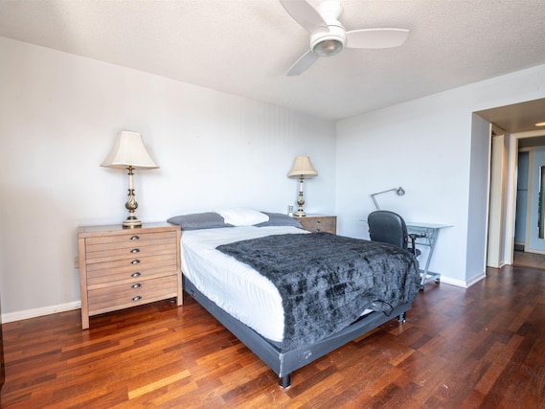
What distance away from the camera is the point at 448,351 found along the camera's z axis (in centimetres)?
182

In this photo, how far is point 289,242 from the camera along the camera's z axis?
2.25 meters

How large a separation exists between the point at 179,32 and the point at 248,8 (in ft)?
2.11

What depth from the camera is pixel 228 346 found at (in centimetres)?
189

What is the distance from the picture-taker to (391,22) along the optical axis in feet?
6.32

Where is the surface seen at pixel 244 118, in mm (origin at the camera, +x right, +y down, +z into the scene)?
(-378, -1184, 3572)

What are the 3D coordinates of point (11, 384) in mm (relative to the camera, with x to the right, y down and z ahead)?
(-1480, 1021, 1493)

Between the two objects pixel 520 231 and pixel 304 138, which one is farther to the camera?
pixel 520 231

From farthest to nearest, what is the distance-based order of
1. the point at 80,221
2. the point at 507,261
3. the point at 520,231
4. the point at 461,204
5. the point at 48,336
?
the point at 520,231 → the point at 507,261 → the point at 461,204 → the point at 80,221 → the point at 48,336

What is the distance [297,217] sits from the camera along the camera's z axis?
12.0 ft

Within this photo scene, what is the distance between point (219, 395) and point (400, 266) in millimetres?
1479

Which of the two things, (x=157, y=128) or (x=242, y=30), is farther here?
(x=157, y=128)

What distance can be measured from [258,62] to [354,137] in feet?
7.82

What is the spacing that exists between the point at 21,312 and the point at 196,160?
215cm

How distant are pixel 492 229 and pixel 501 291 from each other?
1323mm

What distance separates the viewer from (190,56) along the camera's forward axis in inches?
97.1

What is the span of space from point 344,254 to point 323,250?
18 centimetres

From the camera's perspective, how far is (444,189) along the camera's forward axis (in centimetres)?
328

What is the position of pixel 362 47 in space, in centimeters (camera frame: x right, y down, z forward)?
(66, -115, 189)

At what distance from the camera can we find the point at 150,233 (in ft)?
7.75

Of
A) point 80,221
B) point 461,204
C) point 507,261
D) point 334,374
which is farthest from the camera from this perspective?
point 507,261

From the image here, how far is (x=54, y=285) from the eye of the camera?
96.2 inches

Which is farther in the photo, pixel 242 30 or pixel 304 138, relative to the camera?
pixel 304 138
